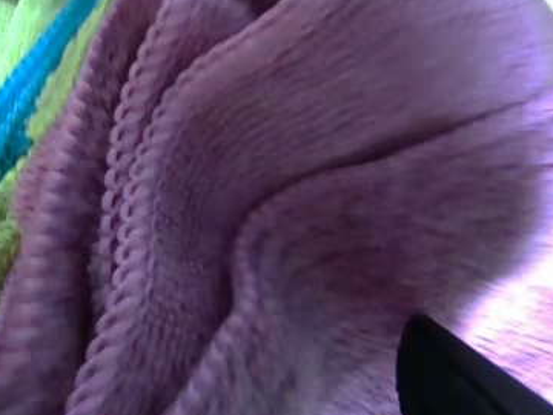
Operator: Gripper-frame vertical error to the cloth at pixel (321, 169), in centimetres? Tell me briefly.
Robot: Looks like 3.4cm up.
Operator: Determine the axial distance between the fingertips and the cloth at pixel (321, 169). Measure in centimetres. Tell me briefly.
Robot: 0.5cm in the pointing direction.
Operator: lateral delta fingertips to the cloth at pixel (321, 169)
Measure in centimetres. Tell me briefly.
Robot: 1.6cm to the right, more or less.
